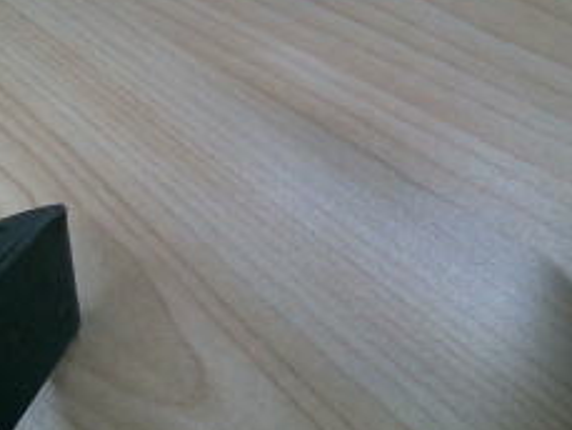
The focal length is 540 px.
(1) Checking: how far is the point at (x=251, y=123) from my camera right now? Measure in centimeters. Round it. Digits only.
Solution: 11
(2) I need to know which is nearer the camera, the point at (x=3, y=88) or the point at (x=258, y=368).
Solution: point at (x=258, y=368)
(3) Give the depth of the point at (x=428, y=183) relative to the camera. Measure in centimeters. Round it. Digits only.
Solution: 11
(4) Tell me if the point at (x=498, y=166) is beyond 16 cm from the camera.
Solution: nope
